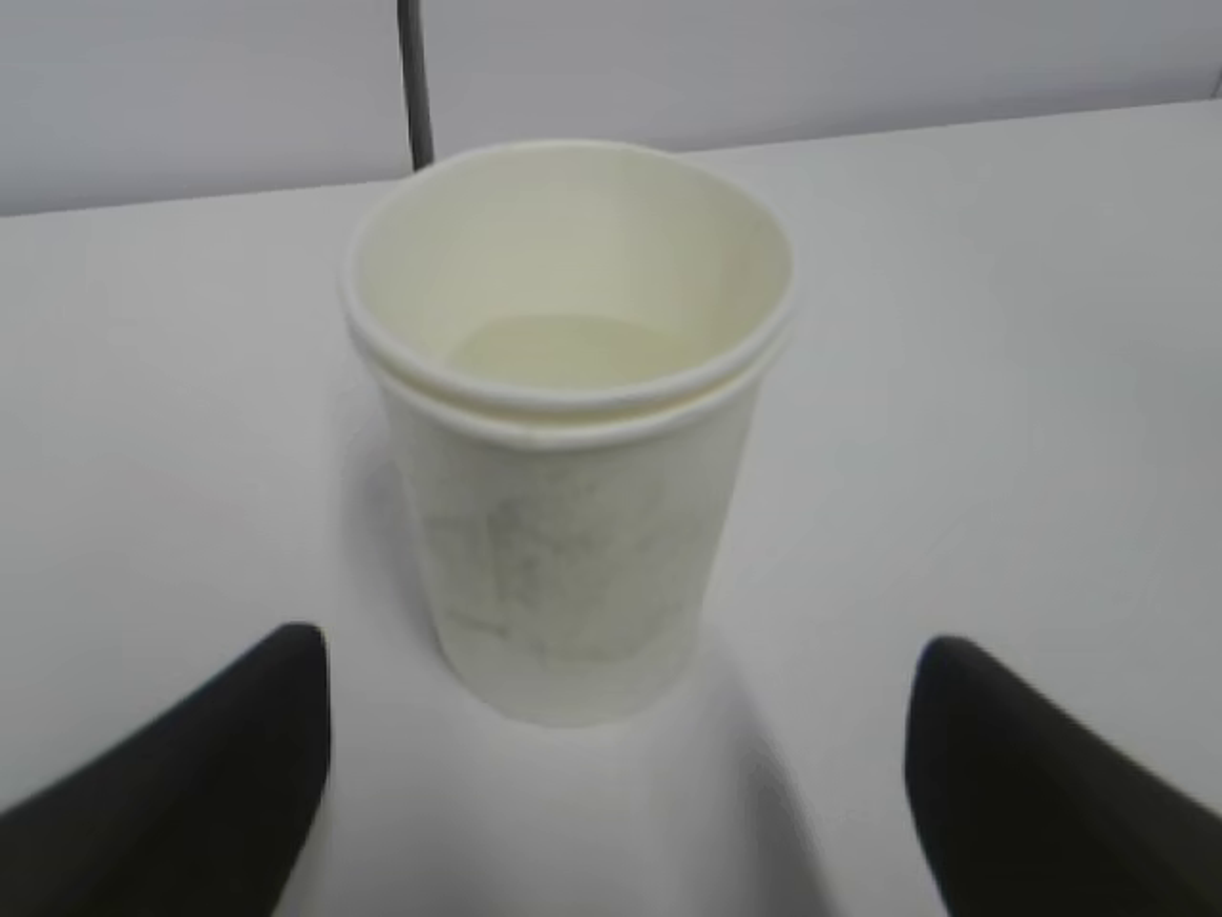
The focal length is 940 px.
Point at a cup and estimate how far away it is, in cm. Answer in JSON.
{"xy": [592, 405], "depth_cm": 11.2}
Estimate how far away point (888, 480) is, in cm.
22.2
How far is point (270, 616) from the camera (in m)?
0.185
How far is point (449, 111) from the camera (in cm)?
33.8
